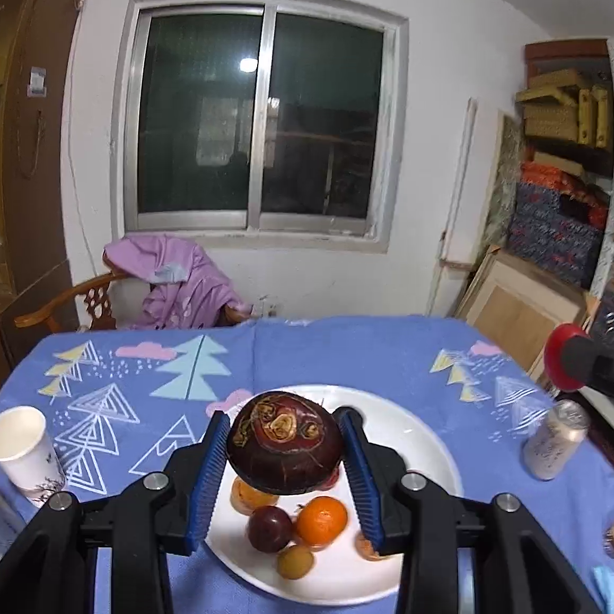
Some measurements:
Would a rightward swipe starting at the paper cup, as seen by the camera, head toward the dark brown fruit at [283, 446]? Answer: yes
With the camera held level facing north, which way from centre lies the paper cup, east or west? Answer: west
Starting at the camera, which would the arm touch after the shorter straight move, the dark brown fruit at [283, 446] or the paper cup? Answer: the dark brown fruit
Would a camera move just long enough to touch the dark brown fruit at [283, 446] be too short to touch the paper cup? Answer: yes
